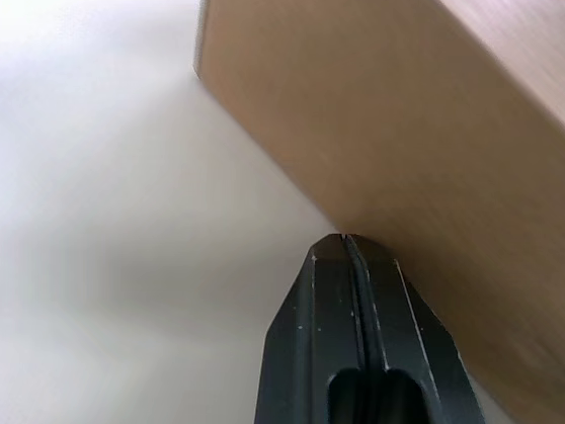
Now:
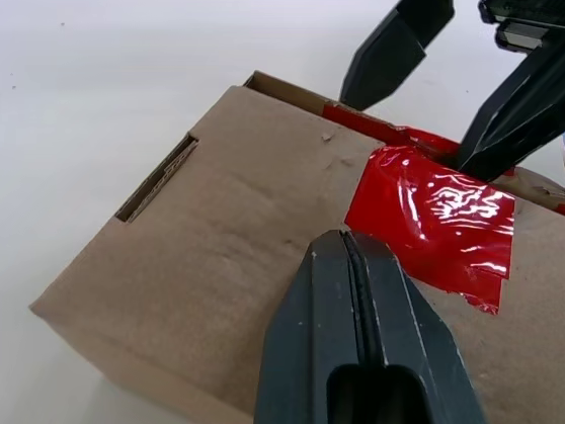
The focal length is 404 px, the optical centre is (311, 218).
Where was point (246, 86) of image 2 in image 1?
out of view
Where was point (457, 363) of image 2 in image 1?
on the gripper
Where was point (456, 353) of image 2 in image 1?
on the gripper
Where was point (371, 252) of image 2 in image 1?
on the gripper
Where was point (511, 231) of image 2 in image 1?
out of view
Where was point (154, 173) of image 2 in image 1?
out of view
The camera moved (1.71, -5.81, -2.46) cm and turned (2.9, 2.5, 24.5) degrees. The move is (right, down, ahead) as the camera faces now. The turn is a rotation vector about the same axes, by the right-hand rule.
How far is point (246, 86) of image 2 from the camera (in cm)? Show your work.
Match in image 1: out of view, so can't triangulate
Depth ≈ 13.9 cm
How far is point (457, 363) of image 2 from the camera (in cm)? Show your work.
Match in image 1: it moves with the camera, so can't triangulate
Depth ≈ 6.0 cm
